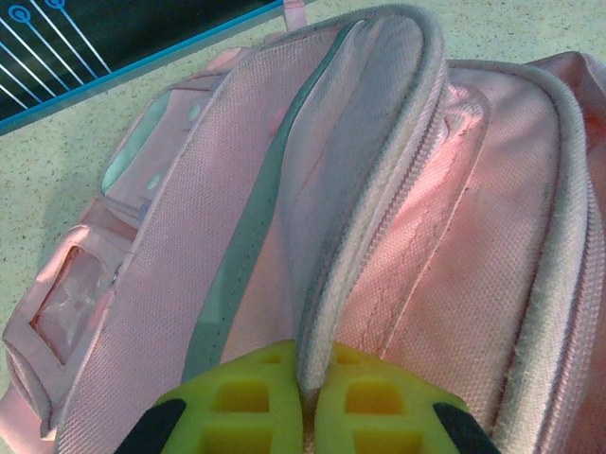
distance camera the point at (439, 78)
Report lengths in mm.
86 mm
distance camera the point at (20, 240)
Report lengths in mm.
377 mm
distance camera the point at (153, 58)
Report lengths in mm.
458 mm
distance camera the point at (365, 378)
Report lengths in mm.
71 mm
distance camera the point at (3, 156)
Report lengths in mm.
417 mm
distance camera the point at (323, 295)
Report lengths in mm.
74 mm
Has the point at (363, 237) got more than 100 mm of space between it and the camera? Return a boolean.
False
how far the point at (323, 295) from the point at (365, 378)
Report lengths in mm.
18 mm
